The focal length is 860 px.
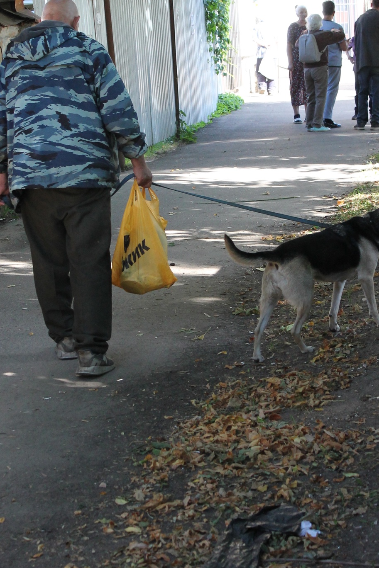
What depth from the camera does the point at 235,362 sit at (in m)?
5.32

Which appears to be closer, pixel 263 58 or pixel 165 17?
pixel 165 17

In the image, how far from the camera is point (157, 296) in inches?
275

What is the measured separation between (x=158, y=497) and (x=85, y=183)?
1992 millimetres

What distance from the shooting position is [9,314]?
6527 millimetres

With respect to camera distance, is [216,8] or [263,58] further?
[263,58]

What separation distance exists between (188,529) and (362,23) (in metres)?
12.7

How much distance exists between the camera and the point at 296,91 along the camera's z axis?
56.3ft

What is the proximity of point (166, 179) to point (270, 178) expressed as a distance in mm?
1440

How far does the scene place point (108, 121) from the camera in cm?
497

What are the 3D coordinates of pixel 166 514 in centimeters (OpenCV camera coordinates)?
(-10, 95, 358)

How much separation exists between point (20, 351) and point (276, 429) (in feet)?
7.10

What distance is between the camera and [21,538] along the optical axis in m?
3.49

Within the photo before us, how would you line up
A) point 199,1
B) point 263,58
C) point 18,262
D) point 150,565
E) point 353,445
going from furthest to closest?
point 263,58
point 199,1
point 18,262
point 353,445
point 150,565

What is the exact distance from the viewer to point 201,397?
481cm

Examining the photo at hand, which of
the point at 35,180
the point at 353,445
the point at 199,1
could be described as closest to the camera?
the point at 353,445

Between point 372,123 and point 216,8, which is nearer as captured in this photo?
point 372,123

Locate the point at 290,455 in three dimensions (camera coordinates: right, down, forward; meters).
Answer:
(0.46, 0.77, 3.93)

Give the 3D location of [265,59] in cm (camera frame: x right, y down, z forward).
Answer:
(246, -729, 2757)

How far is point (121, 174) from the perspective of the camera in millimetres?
12317

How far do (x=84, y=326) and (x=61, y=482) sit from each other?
4.39 feet

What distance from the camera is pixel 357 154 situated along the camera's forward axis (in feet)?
42.2

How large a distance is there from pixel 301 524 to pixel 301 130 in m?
13.9
